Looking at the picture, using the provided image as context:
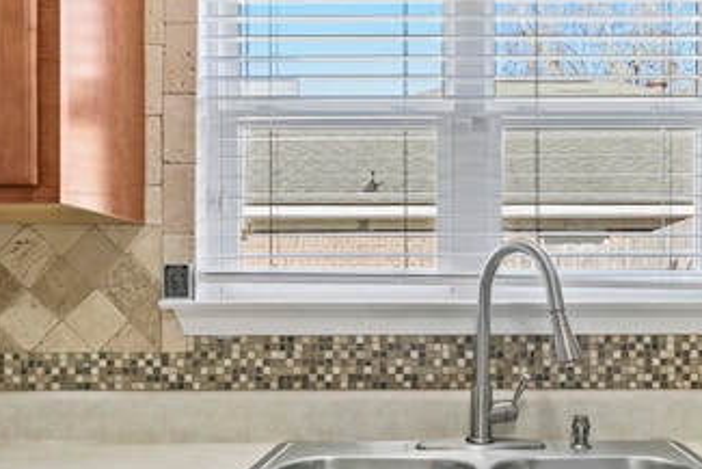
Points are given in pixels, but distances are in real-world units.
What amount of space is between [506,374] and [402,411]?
0.23 m

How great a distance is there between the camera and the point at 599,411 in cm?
159

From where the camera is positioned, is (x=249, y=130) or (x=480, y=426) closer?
(x=480, y=426)

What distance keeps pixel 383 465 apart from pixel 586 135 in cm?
83

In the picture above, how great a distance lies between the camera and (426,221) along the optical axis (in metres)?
1.77

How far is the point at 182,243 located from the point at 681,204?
1070 millimetres

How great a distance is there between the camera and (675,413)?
1.57 meters

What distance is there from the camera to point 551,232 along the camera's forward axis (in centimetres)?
172

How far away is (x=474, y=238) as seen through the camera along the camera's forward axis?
1.73m

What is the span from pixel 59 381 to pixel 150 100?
2.01 feet

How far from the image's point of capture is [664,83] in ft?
5.60

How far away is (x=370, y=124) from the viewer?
5.86 feet

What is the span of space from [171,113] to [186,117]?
0.03m

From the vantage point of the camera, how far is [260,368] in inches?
66.9

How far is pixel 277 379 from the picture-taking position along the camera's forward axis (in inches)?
66.6

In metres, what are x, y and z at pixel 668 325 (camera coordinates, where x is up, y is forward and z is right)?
(-0.19, 1.59, 0.66)

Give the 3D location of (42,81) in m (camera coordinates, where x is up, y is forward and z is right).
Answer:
(0.24, 1.42, -0.49)

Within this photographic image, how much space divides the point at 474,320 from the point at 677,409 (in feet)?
1.50

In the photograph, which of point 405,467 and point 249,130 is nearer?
point 405,467

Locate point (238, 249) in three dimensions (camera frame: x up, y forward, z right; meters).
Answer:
(-0.04, 1.80, -0.24)

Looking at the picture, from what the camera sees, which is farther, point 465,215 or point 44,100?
point 465,215
